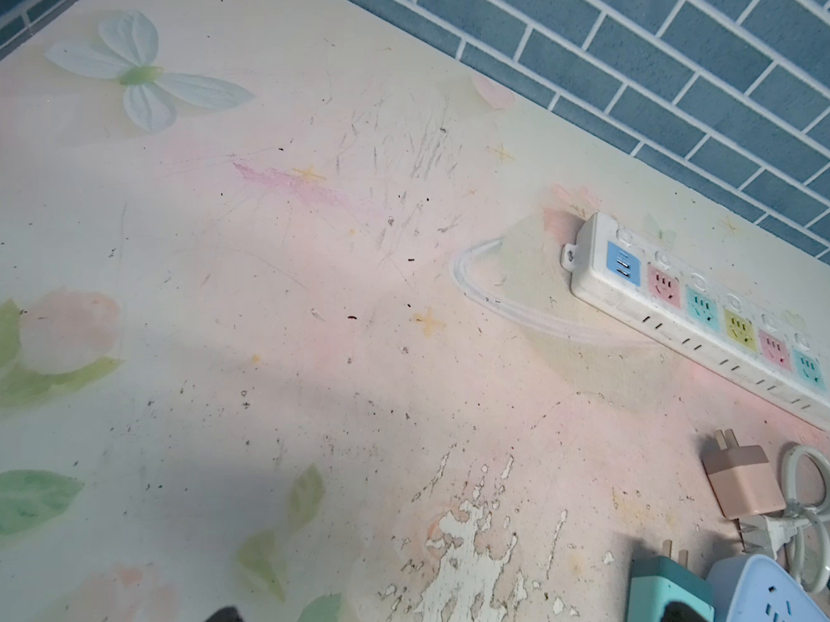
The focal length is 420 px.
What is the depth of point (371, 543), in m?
0.215
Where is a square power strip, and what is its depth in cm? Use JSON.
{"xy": [626, 276], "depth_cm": 34.3}
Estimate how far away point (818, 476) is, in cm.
37.6
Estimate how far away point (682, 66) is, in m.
0.461
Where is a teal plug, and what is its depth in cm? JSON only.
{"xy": [663, 583], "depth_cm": 23.9}
